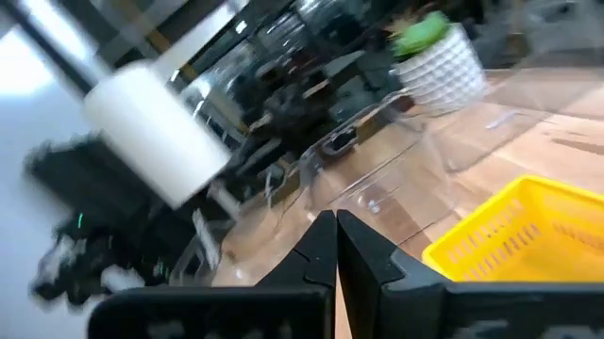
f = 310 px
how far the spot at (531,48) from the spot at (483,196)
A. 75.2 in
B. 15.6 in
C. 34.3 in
B.
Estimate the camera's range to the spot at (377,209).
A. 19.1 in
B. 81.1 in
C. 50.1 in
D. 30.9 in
A.
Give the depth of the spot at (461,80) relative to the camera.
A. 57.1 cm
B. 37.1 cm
A.
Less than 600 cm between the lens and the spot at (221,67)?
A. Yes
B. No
A.
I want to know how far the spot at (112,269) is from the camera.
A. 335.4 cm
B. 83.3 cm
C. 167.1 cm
B.
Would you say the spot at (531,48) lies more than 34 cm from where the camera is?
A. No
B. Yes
B.
